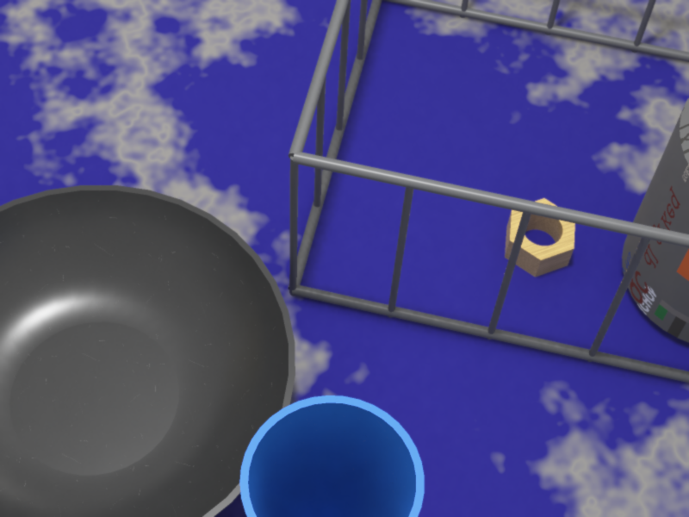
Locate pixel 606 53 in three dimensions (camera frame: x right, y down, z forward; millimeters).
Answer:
(148, -116, 710)

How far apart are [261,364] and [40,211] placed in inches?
5.14

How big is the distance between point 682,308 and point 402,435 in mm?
190

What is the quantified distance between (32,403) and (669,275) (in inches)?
11.87

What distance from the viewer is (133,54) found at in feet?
2.28

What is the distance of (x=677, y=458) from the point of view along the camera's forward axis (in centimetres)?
58.6

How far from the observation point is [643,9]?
728mm

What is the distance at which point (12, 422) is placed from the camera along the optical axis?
22.75 inches

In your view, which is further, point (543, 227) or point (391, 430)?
point (543, 227)

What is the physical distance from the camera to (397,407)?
594mm

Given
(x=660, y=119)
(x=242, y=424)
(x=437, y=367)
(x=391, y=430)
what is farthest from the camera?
(x=660, y=119)

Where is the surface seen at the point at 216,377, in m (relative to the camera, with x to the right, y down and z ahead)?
(-0.060, 0.056, 0.589)

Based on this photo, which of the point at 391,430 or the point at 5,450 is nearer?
the point at 391,430

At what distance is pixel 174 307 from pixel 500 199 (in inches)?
7.09

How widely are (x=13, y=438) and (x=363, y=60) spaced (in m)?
0.28

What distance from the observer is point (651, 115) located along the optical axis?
68.9 cm

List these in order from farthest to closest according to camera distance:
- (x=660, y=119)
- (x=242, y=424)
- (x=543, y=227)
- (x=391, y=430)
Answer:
(x=660, y=119)
(x=543, y=227)
(x=242, y=424)
(x=391, y=430)

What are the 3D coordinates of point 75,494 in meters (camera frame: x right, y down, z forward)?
(-0.120, 0.105, 0.561)

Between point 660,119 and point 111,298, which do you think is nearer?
point 111,298

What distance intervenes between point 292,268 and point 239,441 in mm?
89

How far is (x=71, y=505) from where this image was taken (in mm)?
556

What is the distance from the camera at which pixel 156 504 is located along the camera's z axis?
0.55 m

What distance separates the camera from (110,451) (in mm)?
573
